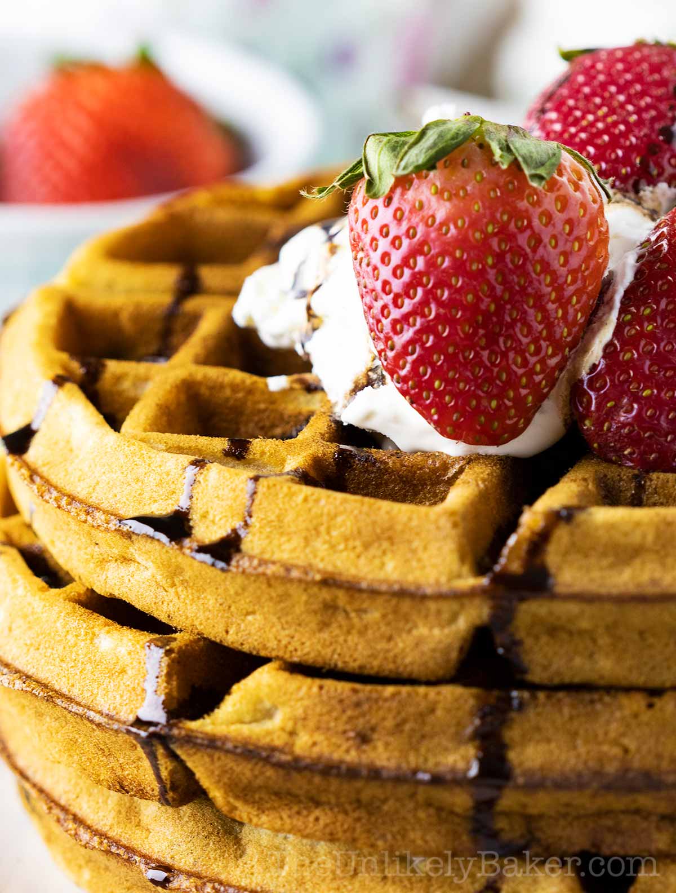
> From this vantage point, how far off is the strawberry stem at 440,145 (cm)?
Approximately 20 cm.
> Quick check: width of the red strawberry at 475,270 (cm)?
About 3 cm.
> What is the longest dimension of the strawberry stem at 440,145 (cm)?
close to 3 cm
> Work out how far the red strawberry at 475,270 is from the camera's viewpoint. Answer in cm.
I'd estimate 21 cm.
